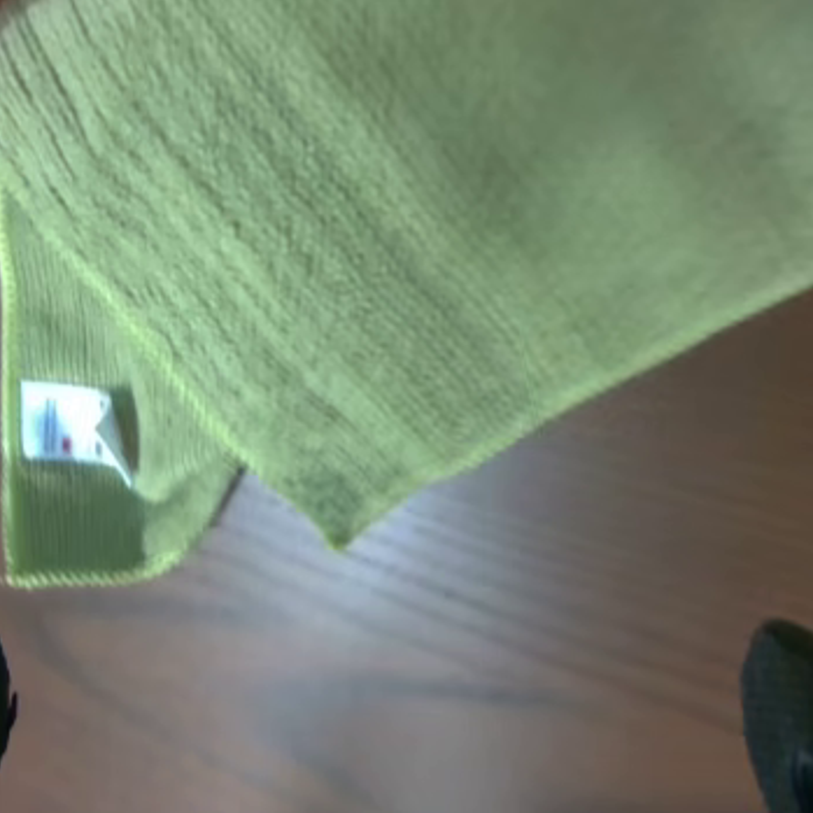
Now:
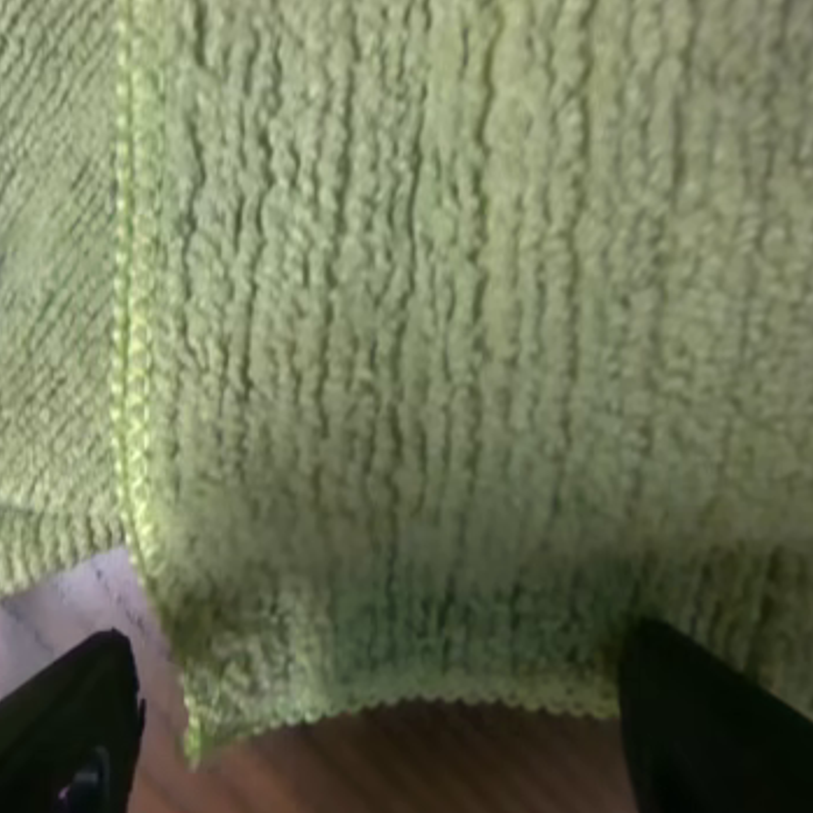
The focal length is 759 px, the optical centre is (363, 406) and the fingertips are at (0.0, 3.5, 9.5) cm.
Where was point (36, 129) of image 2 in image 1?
[106, 333]
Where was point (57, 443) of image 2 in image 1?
[185, 440]
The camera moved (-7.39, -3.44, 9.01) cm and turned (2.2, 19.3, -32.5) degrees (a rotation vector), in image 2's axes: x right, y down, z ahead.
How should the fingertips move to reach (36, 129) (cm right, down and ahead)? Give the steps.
In image 1: (106, 333)
Lens distortion: small
With the camera's turn undone = (106, 333) rotated by (-2.2, -19.3, 32.5) degrees = (-117, 123)
Disparity in x = -117 - 36 = -153 px
Pixels from centre = -117 - 363 = -480 px
Depth = (focal length · move right - pixels from centre · move ahead) / disparity = (759 · (-7.39) - (-480) · 9.01) / (-153) = (-5609.01 - (-4324.8)) / (-153) = -1284.21 / (-153) = 8.4 cm
Right of the camera = (x - centre x) · depth / focal length = (36 - 363) · 8.4 / 759 = -3.6 cm
Down from the camera = (y - centre y) · depth / focal length = (129 - 406) · 8.4 / 759 = -3.1 cm
Offset = (right, down, depth) - fingertips = (-3.6, -3.1, 8.4) - (0.0, 3.5, 9.5) = (-3.6, -6.6, -1.1) cm
Would closing now pinch that exact spot? no
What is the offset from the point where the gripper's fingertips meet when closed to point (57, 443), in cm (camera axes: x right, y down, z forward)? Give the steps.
In image 1: (185, 440)
Lens distortion: small
With the camera's turn undone = (185, 440) rotated by (-2.2, -19.3, 32.5) degrees = (-102, 280)
Disparity in y = 280 - 443 = -163 px
Pixels from centre = 280 - 406 = -126 px
Depth = (focal length · move down - pixels from centre · move ahead) / disparity = (759 · (-3.44) - (-126) · 9.01) / (-163) = (-2610.96 - (-1135.26)) / (-163) = -1475.7 / (-163) = 9.1 cm
Right of the camera = (x - centre x) · depth / focal length = (57 - 363) · 9.1 / 759 = -3.7 cm
Down from the camera = (y - centre y) · depth / focal length = (443 - 406) · 9.1 / 759 = 0.4 cm
Offset = (right, down, depth) - fingertips = (-3.7, 0.4, 9.1) - (0.0, 3.5, 9.5) = (-3.7, -3.1, -0.4) cm
Would closing now pinch that exact spot? no
